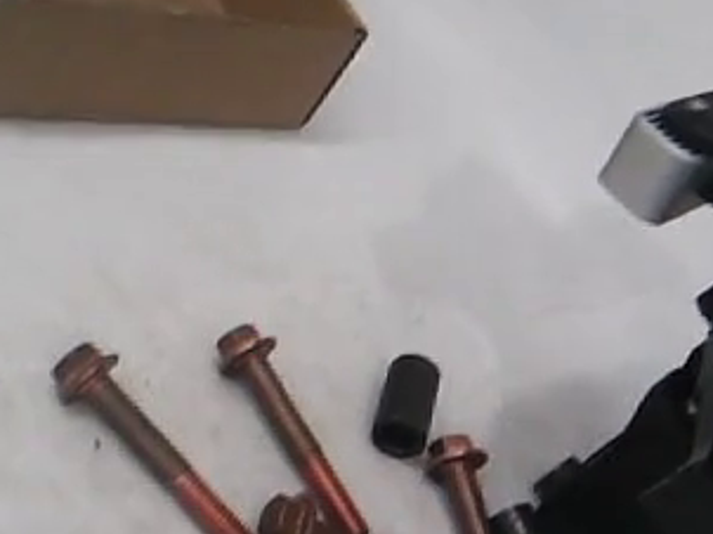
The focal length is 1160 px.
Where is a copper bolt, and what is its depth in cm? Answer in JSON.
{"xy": [83, 376], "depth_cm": 30.9}
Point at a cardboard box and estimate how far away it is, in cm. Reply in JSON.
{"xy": [100, 27], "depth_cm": 35.6}
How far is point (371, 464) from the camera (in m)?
0.364
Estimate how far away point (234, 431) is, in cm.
34.3
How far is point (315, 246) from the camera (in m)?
0.414
